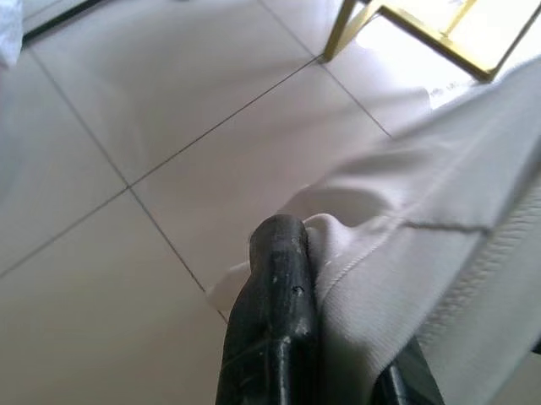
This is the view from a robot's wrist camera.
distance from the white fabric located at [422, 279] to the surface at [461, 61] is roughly 107.2 cm
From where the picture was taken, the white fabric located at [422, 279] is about 6.7 cm away.
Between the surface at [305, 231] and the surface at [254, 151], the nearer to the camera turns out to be the surface at [305, 231].
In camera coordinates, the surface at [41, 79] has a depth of 83.9 cm.
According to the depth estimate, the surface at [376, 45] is 91.4 cm from the camera.
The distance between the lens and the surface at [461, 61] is 93.2 cm.
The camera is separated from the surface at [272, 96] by 85.4 cm.
